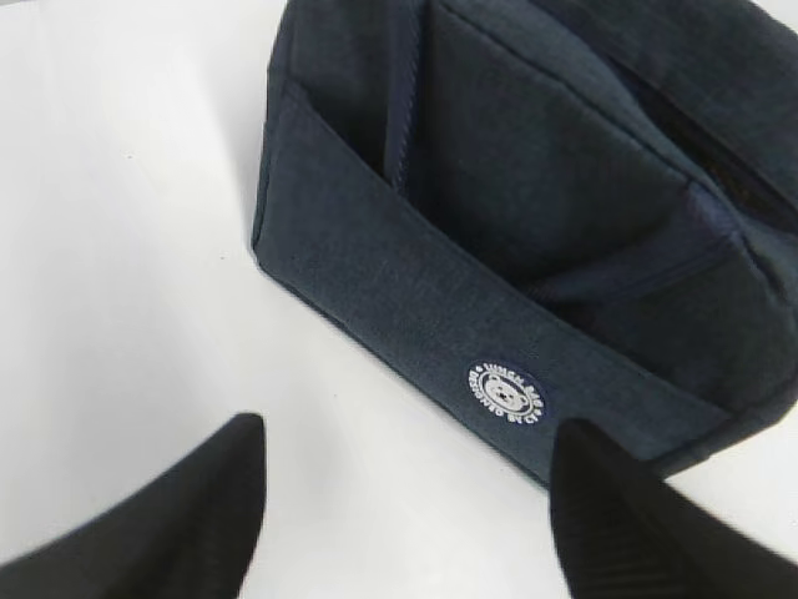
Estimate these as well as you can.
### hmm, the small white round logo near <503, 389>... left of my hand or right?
Right, I think.

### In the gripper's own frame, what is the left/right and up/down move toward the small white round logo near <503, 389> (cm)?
Shift 4.1 cm to the right and 6.3 cm down.

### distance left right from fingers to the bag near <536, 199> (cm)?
About 4.3 cm to the right.

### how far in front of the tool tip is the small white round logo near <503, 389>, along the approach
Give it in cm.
13.0 cm along the approach axis.

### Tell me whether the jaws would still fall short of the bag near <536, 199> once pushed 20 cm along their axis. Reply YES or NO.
NO.

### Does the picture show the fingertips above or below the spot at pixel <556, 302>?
The fingertips appear below the spot at pixel <556, 302> in the picture.

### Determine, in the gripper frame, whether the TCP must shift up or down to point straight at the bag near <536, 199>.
For pointing at the bag near <536, 199>, the required vertical shift in the tool frame is up.

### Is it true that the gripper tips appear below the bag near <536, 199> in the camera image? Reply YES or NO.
YES.

